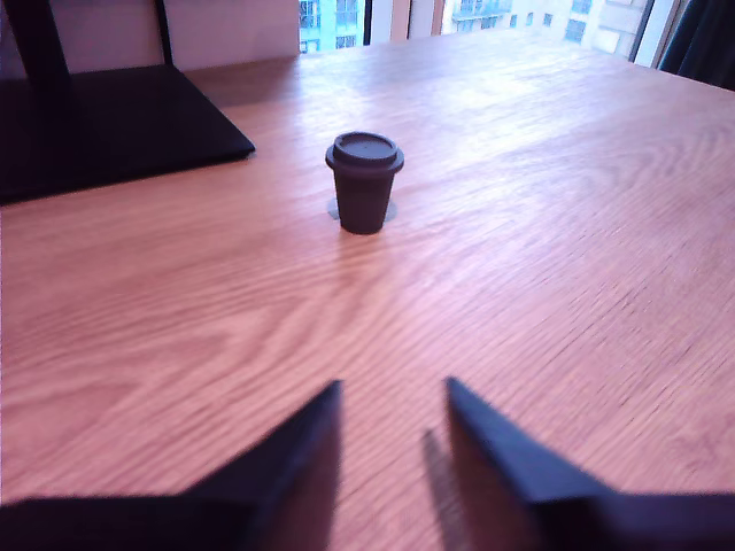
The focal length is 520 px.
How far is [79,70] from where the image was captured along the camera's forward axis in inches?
16.10

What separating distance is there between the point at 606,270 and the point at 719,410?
0.264ft

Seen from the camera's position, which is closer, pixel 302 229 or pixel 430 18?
pixel 302 229

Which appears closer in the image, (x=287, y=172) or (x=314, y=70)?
(x=287, y=172)

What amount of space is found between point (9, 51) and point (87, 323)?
0.293m

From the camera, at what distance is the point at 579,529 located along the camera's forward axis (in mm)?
60

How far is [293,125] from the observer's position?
36.8 centimetres

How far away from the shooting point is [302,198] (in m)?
0.284

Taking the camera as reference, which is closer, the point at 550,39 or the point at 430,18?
the point at 550,39

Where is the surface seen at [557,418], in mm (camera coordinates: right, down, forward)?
(63, 47, 172)

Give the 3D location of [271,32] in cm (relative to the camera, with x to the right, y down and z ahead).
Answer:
(-8.8, -22.7, 48.9)

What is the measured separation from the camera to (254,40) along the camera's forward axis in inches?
18.98

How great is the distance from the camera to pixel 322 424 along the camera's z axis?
0.106 m

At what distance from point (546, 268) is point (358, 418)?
0.404 ft

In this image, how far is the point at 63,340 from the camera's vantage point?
18.9cm

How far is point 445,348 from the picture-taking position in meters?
0.196

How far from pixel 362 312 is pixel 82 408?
0.335 feet
